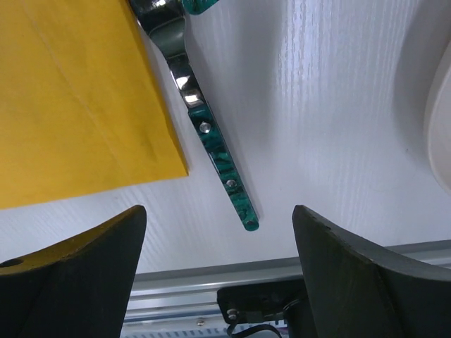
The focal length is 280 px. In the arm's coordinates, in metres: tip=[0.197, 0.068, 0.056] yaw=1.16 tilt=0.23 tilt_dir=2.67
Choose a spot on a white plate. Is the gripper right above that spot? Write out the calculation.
White plate: pixel (437, 117)
Where the gripper would land: (218, 170)
Gap right in the image ≈ 0.125 m
Gap up in the image ≈ 0.038 m
Image right, in the arm's axes = (cos(yaw), sin(yaw)) = (cos(1.16), sin(1.16)) = (0.399, 0.917)
Image up, in the arm's axes = (-sin(yaw), cos(yaw)) = (-0.917, 0.399)
Move = gap right * image right + gap up * image up = 0.125 * (0.399, 0.917) + 0.038 * (-0.917, 0.399) = (0.015, 0.130) m
Target = tip + move = (0.197, 0.068) + (0.015, 0.130) = (0.212, 0.198) m
Length of the move = sqrt(0.015^2 + 0.130^2) = 0.131 m
Lined up (within 0.02 m)? 0.131 >= 0.02, so no
